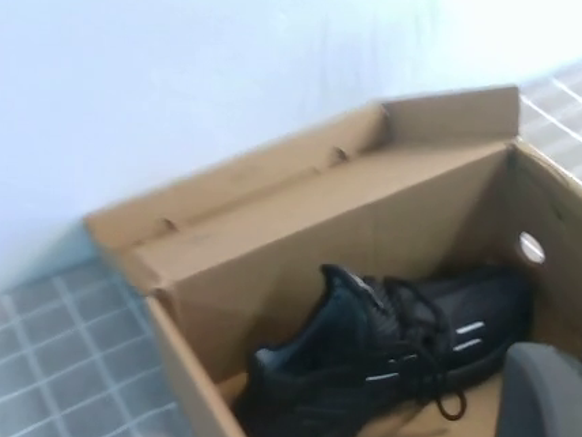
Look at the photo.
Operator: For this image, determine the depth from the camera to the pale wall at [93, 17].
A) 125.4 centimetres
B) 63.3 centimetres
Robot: B
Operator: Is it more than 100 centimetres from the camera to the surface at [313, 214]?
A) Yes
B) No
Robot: B
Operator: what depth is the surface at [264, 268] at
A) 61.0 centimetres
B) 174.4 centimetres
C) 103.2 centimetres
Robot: A
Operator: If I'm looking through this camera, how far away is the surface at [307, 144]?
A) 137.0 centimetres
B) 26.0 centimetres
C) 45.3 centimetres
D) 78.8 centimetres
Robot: D
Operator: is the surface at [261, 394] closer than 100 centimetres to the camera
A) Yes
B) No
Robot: A
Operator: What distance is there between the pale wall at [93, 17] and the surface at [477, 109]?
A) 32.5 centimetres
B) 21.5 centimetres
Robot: A
